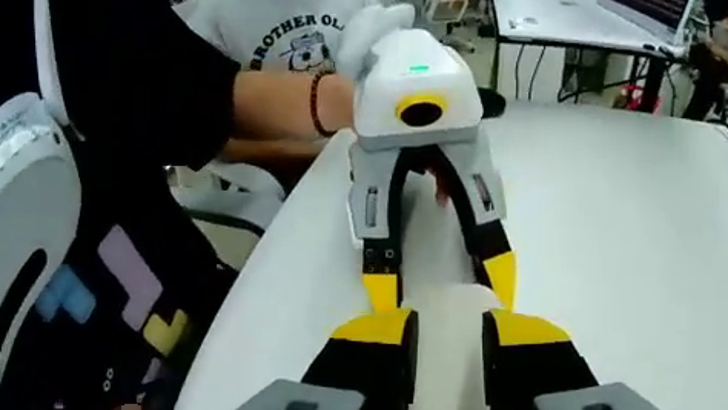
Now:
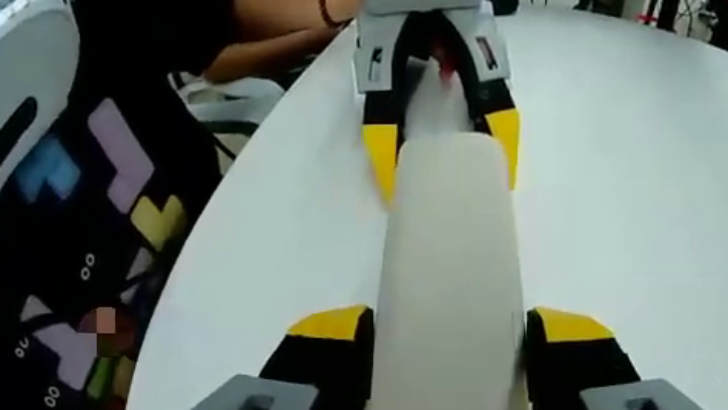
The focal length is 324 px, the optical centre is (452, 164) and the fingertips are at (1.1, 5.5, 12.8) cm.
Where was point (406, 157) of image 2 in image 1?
[407, 307]
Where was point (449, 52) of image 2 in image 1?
[444, 183]
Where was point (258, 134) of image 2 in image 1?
[260, 248]
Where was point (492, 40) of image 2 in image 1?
[487, 176]
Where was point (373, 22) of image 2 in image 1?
[367, 158]
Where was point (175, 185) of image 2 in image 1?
[182, 301]
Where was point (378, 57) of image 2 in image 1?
[373, 197]
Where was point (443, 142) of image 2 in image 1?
[442, 293]
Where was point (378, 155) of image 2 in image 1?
[380, 306]
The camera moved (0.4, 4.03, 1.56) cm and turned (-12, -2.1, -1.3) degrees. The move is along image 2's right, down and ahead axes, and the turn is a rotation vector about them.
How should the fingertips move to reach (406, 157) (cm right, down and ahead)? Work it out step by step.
Same point in image 1: (407, 307)
Lens distortion: too large to triangulate
Depth ≈ 16.1 cm
Right of the camera = (x - centre x) × depth / focal length = (406 - 452) × 16.1 / 324 = -2.3 cm
Down from the camera = (y - centre y) × depth / focal length = (157 - 164) × 16.1 / 324 = -0.3 cm
Offset = (right, down, depth) - fingertips = (-2.3, -0.3, 16.1) - (1.1, 5.5, 12.8) = (-3.4, -5.8, 3.3) cm
Would closing now pinch that exact spot? no
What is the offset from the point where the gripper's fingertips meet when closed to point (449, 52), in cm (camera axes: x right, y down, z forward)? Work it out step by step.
Same point in image 1: (444, 183)
Lens distortion: small
With the camera's turn undone = (444, 183) rotated by (12, 2.1, 1.3) degrees = (456, 115)
Disparity in y = 115 - 52 = 63 px
Pixels from centre = 115 - 164 = -49 px
Depth = (focal length × move down - pixels from centre × move ahead) / disparity = (324 × 4.03 - (-49) × 1.56) / 63 = (1305.72 - (-76.44)) / 63 = 1382.16 / 63 = 21.9 cm
Right of the camera ≈ -0.2 cm
Down from the camera ≈ -7.9 cm
Offset = (right, down, depth) - fingertips = (-0.2, -7.9, 21.9) - (1.1, 5.5, 12.8) = (-1.3, -13.4, 9.1) cm
Would closing now pinch that exact spot? no
